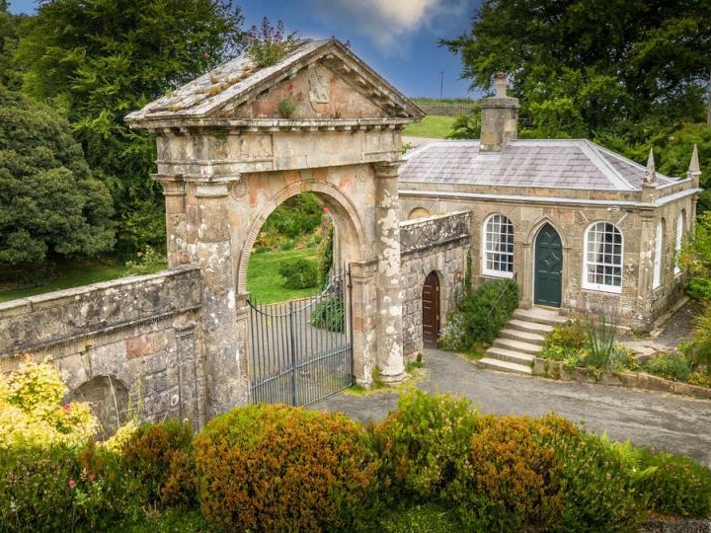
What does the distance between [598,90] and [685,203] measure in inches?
374

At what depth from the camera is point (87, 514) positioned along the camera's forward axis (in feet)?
26.8

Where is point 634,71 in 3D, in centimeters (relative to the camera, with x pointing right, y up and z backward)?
(1143, 801, -3057)

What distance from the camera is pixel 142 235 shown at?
1214 inches

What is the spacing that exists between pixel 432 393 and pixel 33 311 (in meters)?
9.25

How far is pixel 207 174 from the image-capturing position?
11.8 meters

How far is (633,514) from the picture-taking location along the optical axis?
868cm

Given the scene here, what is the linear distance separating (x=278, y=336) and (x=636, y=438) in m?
8.12

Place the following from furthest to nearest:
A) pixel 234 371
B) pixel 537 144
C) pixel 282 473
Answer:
pixel 537 144 → pixel 234 371 → pixel 282 473

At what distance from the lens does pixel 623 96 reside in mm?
30098

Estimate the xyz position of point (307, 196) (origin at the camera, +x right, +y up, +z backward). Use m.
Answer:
(-2.59, 3.75, -39.23)

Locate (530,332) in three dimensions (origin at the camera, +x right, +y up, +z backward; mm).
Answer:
(4625, -1736, -19554)

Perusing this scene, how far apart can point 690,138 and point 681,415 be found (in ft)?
45.8

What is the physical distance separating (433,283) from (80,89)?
61.2 feet

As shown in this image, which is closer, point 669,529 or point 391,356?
point 669,529

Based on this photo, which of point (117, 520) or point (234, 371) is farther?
point (234, 371)

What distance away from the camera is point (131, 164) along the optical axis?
1254 inches

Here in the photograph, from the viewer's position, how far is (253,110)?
12.4 metres

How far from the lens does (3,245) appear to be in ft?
84.2

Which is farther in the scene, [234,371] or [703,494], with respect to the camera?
[234,371]

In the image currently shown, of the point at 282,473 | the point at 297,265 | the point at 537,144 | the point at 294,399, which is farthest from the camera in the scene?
the point at 297,265

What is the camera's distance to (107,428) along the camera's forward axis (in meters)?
11.4

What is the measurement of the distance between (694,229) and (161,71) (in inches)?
849
